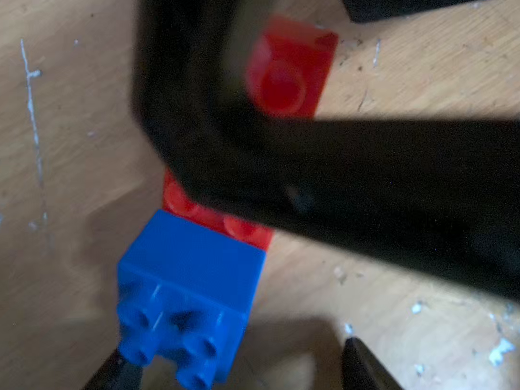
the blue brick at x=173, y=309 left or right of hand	left
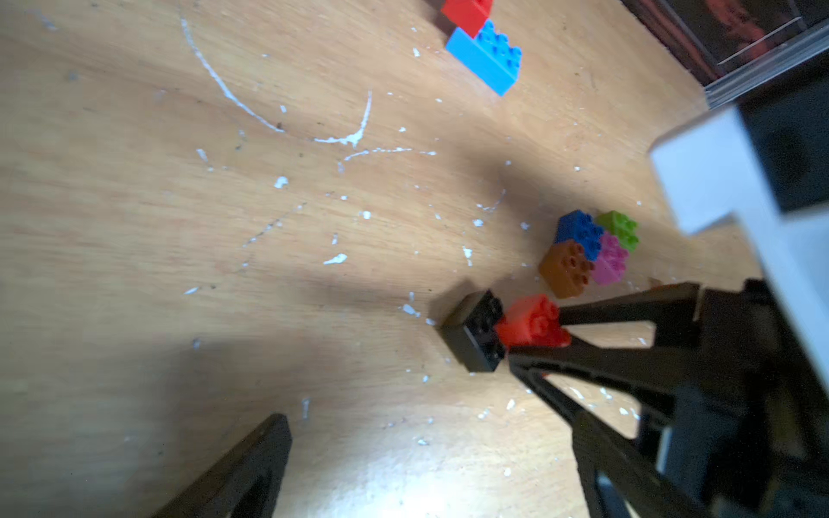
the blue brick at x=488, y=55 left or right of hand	right
